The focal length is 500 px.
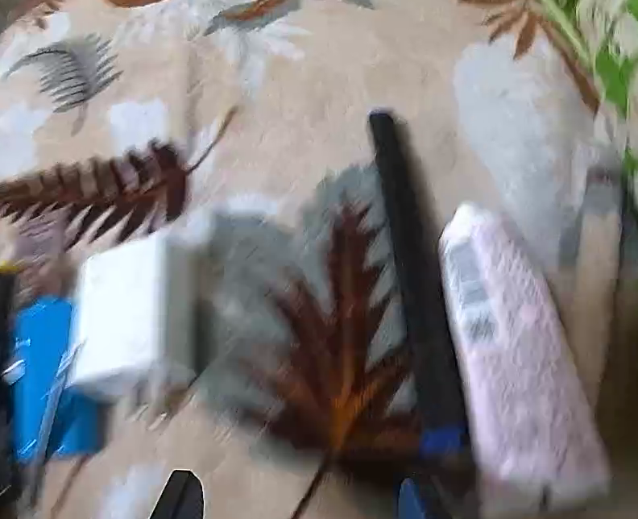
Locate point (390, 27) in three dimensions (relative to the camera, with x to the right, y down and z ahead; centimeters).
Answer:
(3.7, -12.3, 23.9)

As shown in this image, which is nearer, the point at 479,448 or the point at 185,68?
the point at 479,448

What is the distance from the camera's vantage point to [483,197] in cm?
18.6

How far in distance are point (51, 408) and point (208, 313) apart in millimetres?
75

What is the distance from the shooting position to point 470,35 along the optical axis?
0.728 feet

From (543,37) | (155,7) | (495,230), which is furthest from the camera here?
(155,7)

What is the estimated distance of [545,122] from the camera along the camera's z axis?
19.0 centimetres

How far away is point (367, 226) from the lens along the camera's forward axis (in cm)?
19.4

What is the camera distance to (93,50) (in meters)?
0.353

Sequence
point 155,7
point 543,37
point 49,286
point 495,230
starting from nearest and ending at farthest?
point 495,230 → point 543,37 → point 49,286 → point 155,7

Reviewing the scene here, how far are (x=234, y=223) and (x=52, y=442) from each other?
11.9cm

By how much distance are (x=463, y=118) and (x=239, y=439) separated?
0.523 feet

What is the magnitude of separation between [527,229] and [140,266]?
0.478 feet

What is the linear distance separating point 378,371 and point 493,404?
42 mm

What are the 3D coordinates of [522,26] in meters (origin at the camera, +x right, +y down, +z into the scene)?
(0.097, -0.118, 0.211)

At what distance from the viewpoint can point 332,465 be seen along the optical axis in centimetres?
15.0

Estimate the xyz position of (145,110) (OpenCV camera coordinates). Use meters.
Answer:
(-0.097, -0.090, 0.269)

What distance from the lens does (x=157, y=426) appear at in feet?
0.573

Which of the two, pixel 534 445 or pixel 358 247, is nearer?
pixel 534 445

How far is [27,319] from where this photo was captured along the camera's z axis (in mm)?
190

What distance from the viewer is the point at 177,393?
18.0cm

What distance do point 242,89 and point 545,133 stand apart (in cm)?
14.9

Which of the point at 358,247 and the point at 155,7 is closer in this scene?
the point at 358,247
